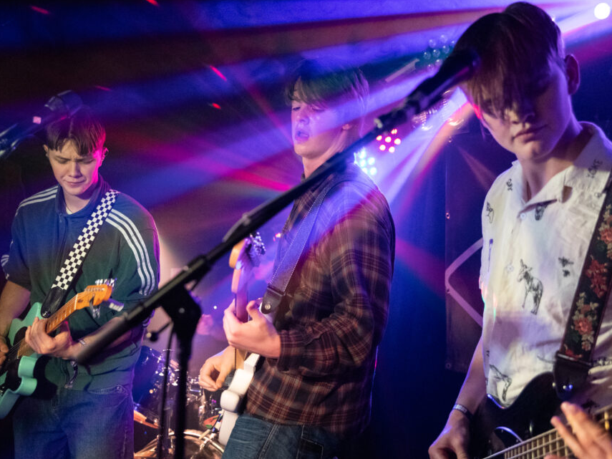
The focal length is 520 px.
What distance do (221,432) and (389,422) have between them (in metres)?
2.29

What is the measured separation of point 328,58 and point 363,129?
2.24 m

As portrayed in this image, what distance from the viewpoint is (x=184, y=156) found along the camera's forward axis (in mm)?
5900

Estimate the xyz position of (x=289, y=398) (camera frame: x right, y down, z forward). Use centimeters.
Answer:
(-6, 63, 194)

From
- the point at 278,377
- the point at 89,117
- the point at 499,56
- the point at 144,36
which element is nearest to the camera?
the point at 499,56

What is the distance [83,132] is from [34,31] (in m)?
1.85

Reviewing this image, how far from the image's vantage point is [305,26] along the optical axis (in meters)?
4.42

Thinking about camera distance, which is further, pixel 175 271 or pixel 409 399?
pixel 175 271

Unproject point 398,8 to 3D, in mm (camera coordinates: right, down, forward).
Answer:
(713, -1703, 4025)

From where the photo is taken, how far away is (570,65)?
4.98ft

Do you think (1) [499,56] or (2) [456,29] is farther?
(2) [456,29]

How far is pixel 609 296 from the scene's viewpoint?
54.4 inches

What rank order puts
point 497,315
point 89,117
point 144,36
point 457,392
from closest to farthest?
1. point 497,315
2. point 89,117
3. point 457,392
4. point 144,36

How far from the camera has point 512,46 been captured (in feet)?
4.62

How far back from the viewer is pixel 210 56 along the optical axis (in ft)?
15.6

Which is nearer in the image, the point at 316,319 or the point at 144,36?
the point at 316,319

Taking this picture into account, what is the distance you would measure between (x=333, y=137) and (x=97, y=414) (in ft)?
6.35

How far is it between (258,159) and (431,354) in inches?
118

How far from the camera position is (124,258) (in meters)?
3.08

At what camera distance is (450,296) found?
374cm

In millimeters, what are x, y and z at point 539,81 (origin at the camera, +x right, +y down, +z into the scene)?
(629, -397, 1402)

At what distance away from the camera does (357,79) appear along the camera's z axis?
2412 mm

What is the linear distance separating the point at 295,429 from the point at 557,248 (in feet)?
3.59
